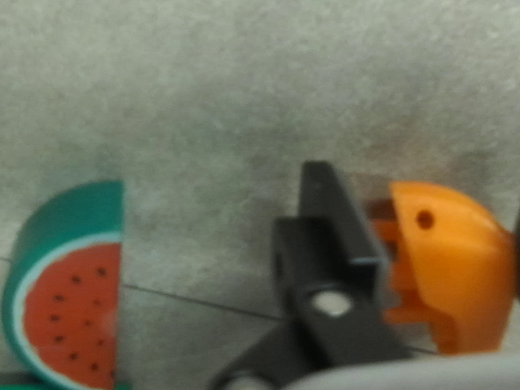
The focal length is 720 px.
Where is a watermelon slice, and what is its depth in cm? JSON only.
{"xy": [66, 264], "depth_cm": 15.2}
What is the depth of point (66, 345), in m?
0.162
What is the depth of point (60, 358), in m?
0.164
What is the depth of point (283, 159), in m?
0.165
